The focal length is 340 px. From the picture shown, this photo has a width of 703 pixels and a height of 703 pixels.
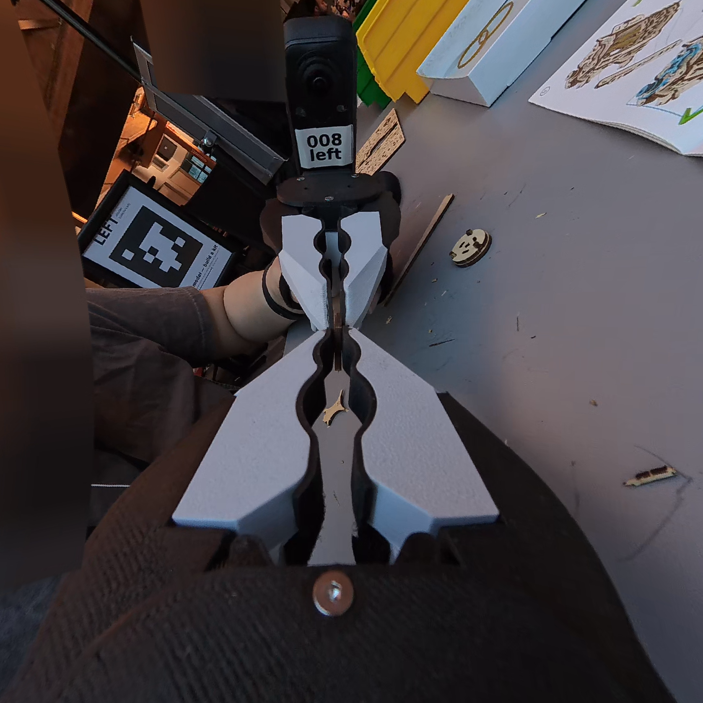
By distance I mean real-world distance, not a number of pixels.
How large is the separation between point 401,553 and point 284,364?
0.215 ft

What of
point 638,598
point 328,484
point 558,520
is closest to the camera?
point 558,520

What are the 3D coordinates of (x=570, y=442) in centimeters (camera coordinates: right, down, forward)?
(8.0, 3.3, 12.6)

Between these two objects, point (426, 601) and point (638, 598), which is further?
point (638, 598)

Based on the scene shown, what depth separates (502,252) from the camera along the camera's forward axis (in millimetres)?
202

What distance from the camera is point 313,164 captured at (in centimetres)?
25.1

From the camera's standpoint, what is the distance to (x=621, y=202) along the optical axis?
0.523ft

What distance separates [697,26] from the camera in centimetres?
16.9

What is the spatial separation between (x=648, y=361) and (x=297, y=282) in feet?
0.486

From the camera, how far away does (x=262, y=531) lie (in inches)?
2.57

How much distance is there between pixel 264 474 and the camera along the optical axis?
0.071 metres

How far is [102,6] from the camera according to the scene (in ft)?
12.425

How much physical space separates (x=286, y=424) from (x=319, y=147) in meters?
0.224

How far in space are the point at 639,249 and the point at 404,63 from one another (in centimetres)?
43.3

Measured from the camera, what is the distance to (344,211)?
226 mm

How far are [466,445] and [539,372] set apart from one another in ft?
0.287

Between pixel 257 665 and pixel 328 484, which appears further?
pixel 328 484

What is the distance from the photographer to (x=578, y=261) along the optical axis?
0.160 meters

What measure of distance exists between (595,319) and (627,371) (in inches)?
1.06

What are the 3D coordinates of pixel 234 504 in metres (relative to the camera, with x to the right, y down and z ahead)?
(-0.023, 0.030, 0.065)

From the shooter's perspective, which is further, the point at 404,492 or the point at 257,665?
the point at 404,492

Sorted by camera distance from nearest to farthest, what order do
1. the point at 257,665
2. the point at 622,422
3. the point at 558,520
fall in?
the point at 257,665, the point at 558,520, the point at 622,422

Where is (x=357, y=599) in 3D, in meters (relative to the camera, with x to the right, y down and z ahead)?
(0.001, 0.036, 0.049)
